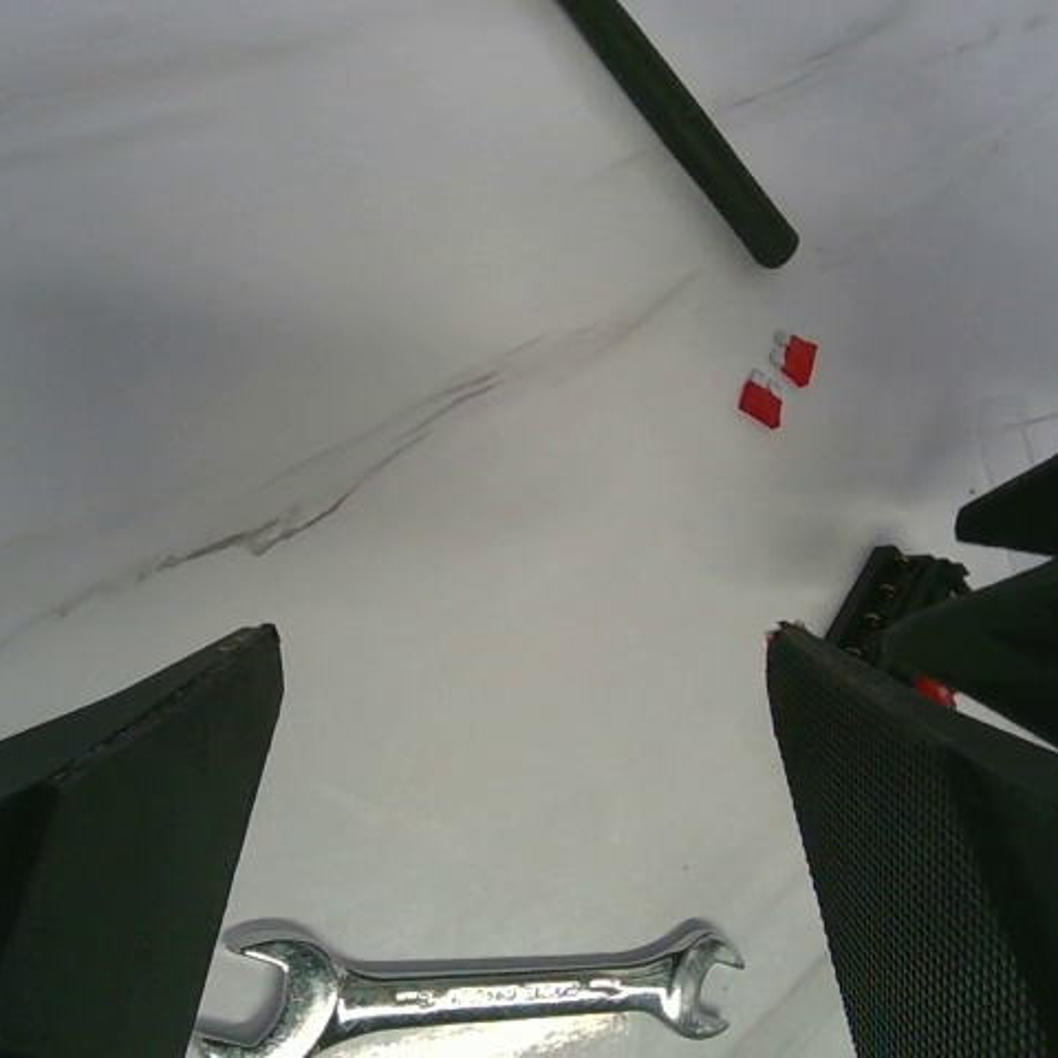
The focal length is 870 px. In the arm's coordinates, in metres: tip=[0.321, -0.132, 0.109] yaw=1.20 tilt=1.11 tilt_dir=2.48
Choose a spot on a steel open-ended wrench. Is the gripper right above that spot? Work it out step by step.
Steel open-ended wrench: pixel (333, 1001)
Where the gripper would land: (311, 647)
Offset right in the picture ≈ 0.008 m
Offset up in the picture ≈ -0.092 m
Picture right, in the arm's axes = (cos(yaw), sin(yaw)) = (cos(1.20), sin(1.20)) = (0.362, 0.932)
Picture up, in the arm's axes = (-sin(yaw), cos(yaw)) = (-0.932, 0.362)
Move = offset right × picture right + offset up × picture up = 0.008 × (0.362, 0.932) + (-0.092) × (-0.932, 0.362) = (0.089, -0.026) m
New position = tip + move = (0.321, -0.132) + (0.089, -0.026) = (0.410, -0.158) m
Distance to move = √(0.089² + (-0.026)²) = 0.093 m
Lined up (within 0.02 m)? 0.093 ≥ 0.02, so no
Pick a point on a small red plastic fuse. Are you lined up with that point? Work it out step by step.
Small red plastic fuse: pixel (794, 353)
Where the gripper would land: (311, 647)
Offset right in the picture ≈ 0.189 m
Offset up in the picture ≈ 0.119 m
Picture right, in the arm's axes = (cos(yaw), sin(yaw)) = (cos(1.20), sin(1.20)) = (0.362, 0.932)
Picture up, in the arm's axes = (-sin(yaw), cos(yaw)) = (-0.932, 0.362)
Move = offset right × picture right + offset up × picture up = 0.189 × (0.362, 0.932) + 0.119 × (-0.932, 0.362) = (-0.042, 0.219) m
New position = tip + move = (0.321, -0.132) + (-0.042, 0.219) = (0.279, 0.087) m
Distance to move = √((-0.042)² + 0.219²) = 0.223 m
Lined up (within 0.02 m)? 0.223 ≥ 0.02, so no
